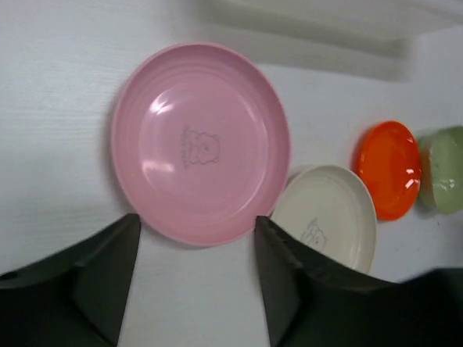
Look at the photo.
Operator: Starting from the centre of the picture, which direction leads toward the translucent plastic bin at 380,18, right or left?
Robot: Right
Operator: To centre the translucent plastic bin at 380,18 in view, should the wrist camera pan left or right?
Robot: Right
